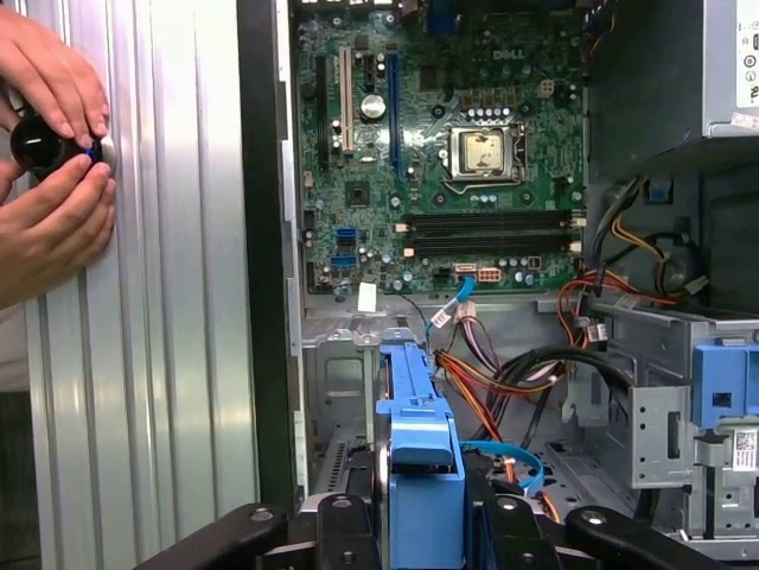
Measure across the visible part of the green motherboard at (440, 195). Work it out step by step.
True span: about 22.3 cm
Edges: (438, 31), (442, 290)
Span in the image = sqrt((442 - 438)^2 + (290 - 31)^2) = 259 px
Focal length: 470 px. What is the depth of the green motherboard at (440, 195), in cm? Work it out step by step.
Depth = focal length * true span / span in the image = 470 * 22.3 / 259 = 40.5 cm
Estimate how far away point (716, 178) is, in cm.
39.4
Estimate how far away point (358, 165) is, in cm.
41.0
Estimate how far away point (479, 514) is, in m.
0.115
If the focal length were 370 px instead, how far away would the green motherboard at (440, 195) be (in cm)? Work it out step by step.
Depth = focal length * true span / span in the image = 370 * 22.3 / 259 = 31.9 cm
